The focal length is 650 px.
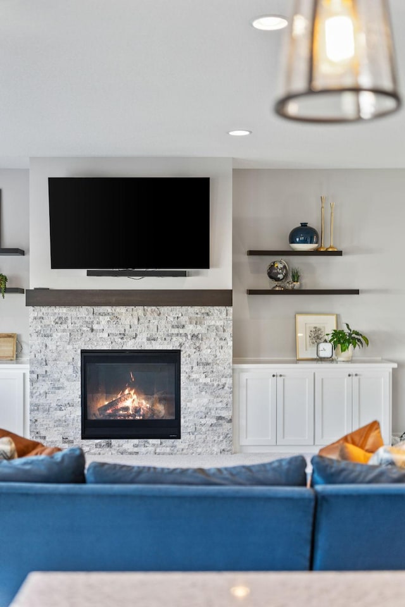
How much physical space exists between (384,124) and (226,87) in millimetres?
1333

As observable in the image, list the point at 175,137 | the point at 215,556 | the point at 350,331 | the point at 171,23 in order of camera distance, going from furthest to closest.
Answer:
the point at 350,331 → the point at 175,137 → the point at 171,23 → the point at 215,556

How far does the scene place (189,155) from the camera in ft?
18.5

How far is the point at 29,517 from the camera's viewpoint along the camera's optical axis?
2219 millimetres

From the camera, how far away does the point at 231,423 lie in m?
5.73

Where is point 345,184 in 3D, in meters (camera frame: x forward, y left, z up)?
(6.26, -1.37, 1.14)

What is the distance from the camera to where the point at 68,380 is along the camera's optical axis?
5684 mm

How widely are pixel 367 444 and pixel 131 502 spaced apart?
1109 millimetres

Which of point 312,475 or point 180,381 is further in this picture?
point 180,381

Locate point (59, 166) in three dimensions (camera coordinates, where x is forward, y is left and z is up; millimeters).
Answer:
(5715, 1247, 1197)

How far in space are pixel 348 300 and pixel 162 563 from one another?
4.47 meters

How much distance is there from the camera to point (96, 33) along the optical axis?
2986 millimetres

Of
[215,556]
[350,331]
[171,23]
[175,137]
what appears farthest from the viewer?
[350,331]

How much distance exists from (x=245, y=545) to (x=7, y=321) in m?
4.51

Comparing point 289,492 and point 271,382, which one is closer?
point 289,492

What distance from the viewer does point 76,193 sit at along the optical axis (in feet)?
18.5

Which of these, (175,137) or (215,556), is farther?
(175,137)

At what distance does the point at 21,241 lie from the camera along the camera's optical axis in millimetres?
6180

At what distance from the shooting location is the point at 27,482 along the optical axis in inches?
91.7

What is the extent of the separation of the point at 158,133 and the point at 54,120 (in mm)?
776

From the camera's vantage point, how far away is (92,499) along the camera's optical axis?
222cm

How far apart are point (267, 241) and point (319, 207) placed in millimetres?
590

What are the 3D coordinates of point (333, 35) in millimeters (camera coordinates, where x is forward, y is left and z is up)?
(977, -196, 401)
